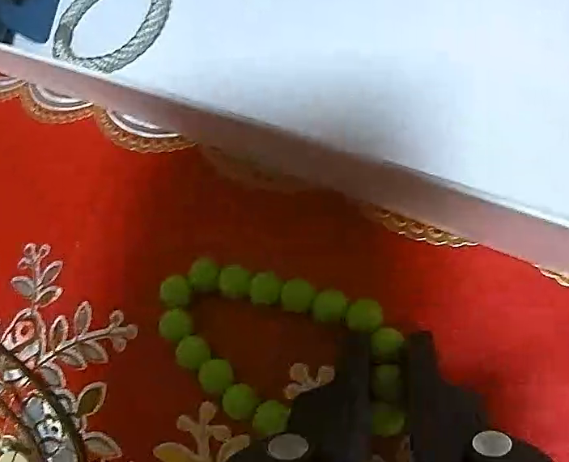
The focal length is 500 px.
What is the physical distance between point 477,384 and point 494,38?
0.12 meters

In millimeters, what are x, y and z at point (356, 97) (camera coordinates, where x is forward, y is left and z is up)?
(157, -23, 43)

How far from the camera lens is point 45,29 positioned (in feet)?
0.65

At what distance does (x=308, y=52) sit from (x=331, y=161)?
0.06m

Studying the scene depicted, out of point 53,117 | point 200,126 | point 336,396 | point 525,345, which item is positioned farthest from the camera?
point 53,117

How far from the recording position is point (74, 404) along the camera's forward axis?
5.30 inches

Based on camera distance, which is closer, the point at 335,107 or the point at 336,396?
the point at 336,396

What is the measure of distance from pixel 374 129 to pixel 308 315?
6.1 cm

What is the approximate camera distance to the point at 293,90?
0.531 feet

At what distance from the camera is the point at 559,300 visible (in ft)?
0.40

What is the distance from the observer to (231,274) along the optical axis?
13.5 cm

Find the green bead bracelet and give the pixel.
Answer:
(241,345)

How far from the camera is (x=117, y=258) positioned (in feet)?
0.49

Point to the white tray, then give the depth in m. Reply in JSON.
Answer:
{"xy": [435, 199], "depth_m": 0.119}

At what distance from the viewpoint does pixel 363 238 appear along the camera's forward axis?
140 mm

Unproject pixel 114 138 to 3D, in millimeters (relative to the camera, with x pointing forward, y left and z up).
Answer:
(170, 62, 32)

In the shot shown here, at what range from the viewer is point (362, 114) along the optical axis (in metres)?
0.15

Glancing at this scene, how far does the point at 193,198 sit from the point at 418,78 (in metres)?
0.08

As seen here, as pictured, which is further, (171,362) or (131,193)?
(131,193)
